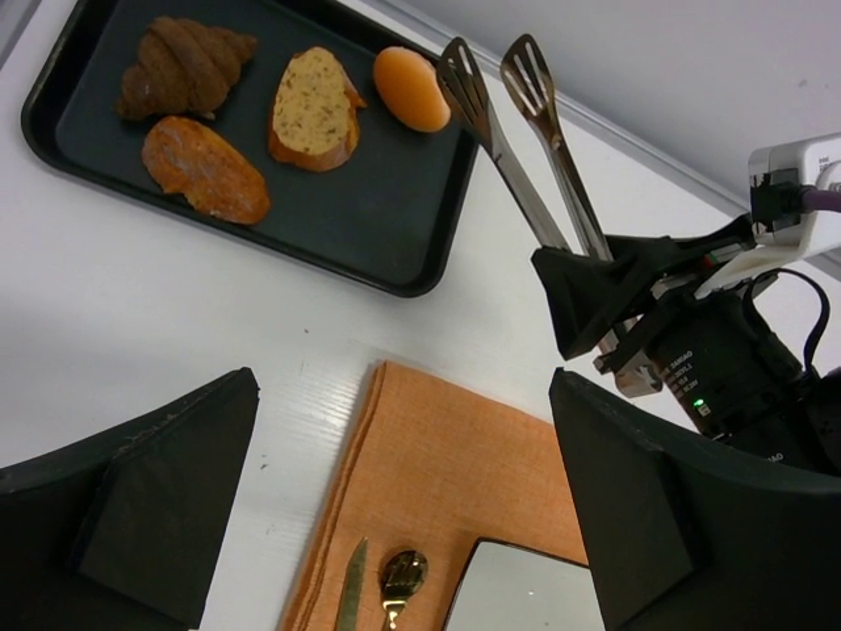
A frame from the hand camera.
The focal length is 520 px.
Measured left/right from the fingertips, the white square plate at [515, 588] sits 4 inches to the right.
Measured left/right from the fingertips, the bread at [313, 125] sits 3 inches to the left.
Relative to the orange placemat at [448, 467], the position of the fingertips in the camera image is higher.
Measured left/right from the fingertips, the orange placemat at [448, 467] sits 1 inch to the right.
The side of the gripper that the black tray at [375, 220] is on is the left.
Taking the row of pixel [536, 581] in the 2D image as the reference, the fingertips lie above it.
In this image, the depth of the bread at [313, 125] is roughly 17 inches.
